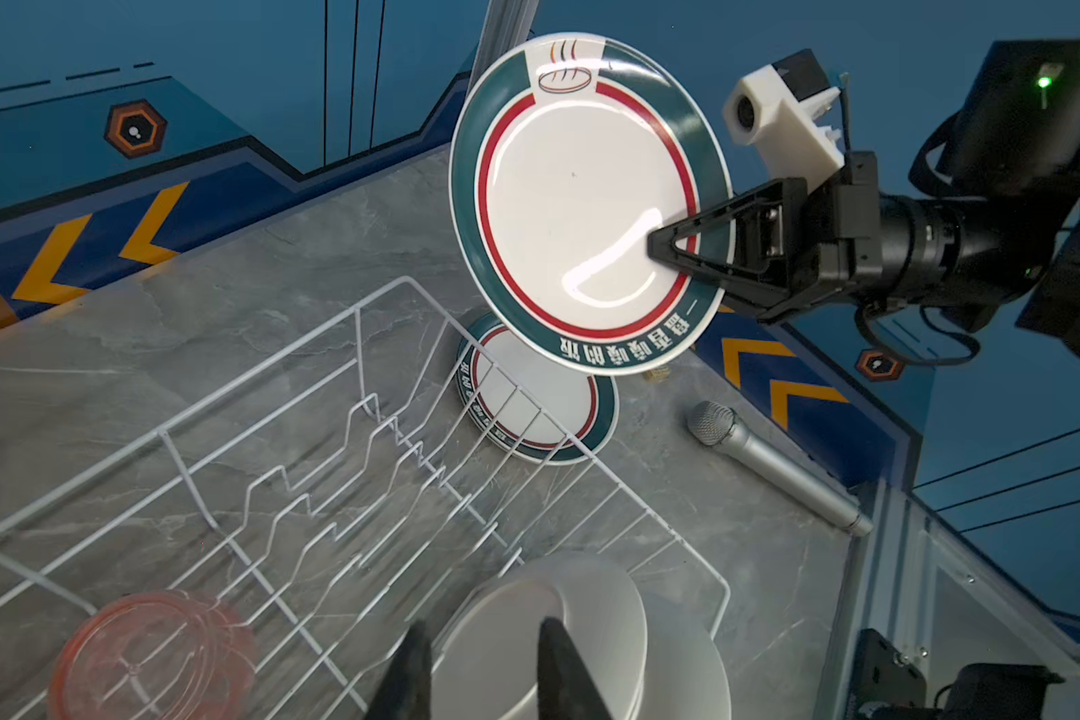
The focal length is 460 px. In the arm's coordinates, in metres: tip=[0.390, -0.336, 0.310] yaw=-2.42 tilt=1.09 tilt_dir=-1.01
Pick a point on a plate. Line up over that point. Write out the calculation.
Plate: pixel (587, 158)
Going straight down, the gripper lands at: (357, 702)
Offset right in the picture ~ 0.074 m
Offset up in the picture ~ 0.244 m
Picture right, in the arm's axes = (cos(yaw), sin(yaw)) = (cos(-2.42), sin(-2.42)) = (-0.751, -0.661)
Picture up, in the arm's axes = (-sin(yaw), cos(yaw)) = (0.661, -0.751)
Move = offset right * picture right + offset up * picture up = 0.074 * (-0.751, -0.661) + 0.244 * (0.661, -0.751) = (0.106, -0.232) m
New position = tip + move = (0.390, -0.336) + (0.106, -0.232) = (0.496, -0.568) m
Distance to move = sqrt(0.106**2 + (-0.232)**2) = 0.255 m
Lined up already (within 0.02 m)? 0.255 >= 0.02, so no
